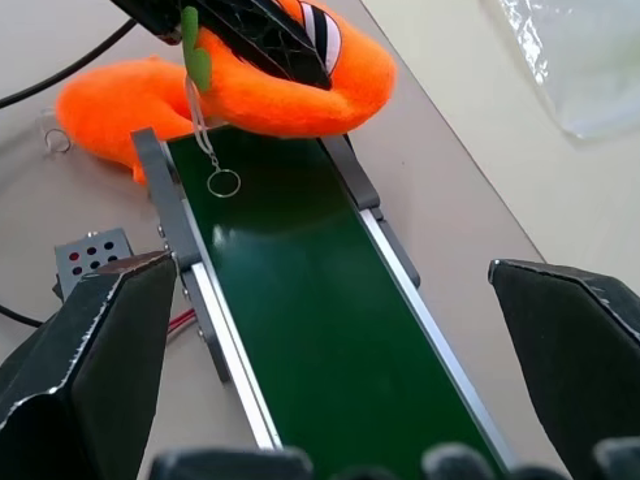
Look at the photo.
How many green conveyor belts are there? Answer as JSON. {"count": 1}
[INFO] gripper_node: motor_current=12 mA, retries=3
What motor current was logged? 12 mA
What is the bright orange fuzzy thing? It is a soft plush toy.
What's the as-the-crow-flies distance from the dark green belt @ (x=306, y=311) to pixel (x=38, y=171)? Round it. 9 inches
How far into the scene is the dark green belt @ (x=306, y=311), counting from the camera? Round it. 10 inches
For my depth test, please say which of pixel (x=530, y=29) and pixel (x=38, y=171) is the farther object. pixel (x=530, y=29)
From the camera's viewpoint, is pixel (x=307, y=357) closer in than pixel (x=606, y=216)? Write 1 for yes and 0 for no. 1
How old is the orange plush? Can't tell from the photo.
